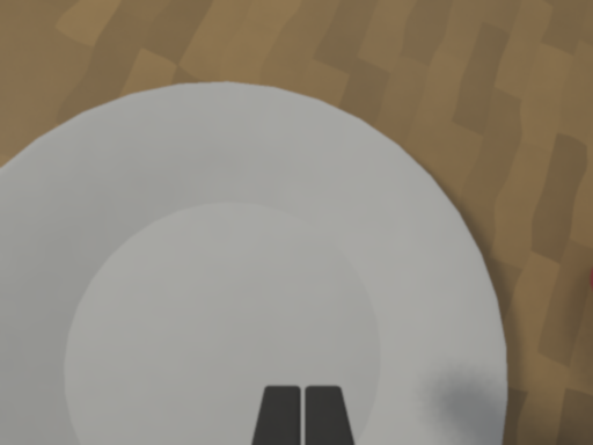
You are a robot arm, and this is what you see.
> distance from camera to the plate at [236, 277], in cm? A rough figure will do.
16
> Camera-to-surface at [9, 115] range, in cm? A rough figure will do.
17
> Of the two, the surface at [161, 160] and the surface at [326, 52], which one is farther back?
surface at [326, 52]
